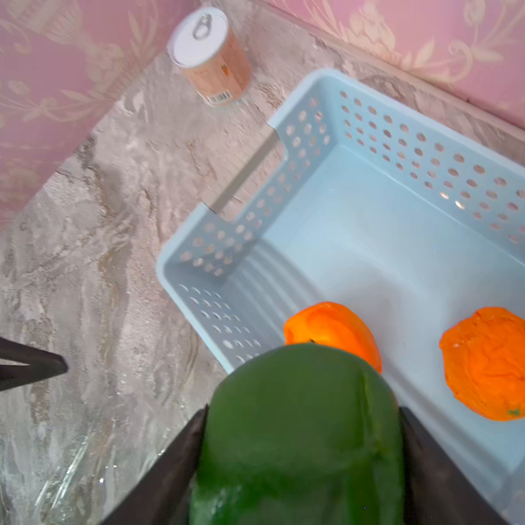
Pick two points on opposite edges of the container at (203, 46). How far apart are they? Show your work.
Actual size ≈ 7.3 cm
Edge pixels: (182, 71), (239, 43)
Size in pixels = sqrt((239 - 182)^2 + (71 - 43)^2) = 64 px
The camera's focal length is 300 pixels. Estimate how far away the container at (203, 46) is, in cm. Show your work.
Distance = focal length * actual size / size in pixels = 300 * 7.3 / 64 = 34.2 cm
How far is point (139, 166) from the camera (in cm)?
39.5
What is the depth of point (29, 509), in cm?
30.1
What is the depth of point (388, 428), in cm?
7.9
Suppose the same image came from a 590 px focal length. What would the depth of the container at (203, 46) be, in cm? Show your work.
Distance = focal length * actual size / size in pixels = 590 * 7.3 / 64 = 67.3 cm
